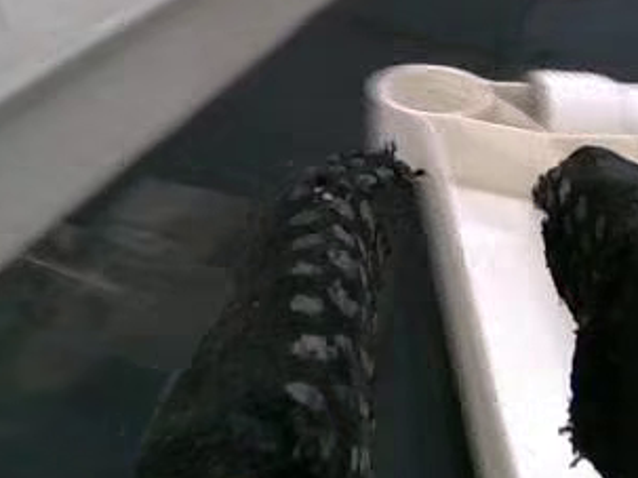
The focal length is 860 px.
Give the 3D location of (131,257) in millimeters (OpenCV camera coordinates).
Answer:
(-72, 6, 342)

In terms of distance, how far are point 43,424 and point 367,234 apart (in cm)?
21.7

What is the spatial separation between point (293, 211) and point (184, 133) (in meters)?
0.345

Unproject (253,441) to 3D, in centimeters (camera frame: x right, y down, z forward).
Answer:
(-0.4, 1.4, 6.3)

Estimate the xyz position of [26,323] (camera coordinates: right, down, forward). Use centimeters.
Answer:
(-10.1, 2.8, 31.2)

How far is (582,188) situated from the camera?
88mm

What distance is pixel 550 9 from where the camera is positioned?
0.566 metres

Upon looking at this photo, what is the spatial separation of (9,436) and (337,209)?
0.711 feet

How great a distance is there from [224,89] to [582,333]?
396mm

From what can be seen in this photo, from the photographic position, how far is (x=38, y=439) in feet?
0.895

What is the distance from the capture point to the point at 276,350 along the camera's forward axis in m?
0.067

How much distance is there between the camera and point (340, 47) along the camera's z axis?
510 mm

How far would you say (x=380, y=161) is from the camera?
0.101 m

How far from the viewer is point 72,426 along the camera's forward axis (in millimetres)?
277

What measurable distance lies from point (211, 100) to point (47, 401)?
21.0 centimetres

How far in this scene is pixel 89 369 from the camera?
0.296 m

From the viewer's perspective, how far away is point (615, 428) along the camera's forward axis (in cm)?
7.6

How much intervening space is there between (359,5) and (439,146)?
0.256 meters
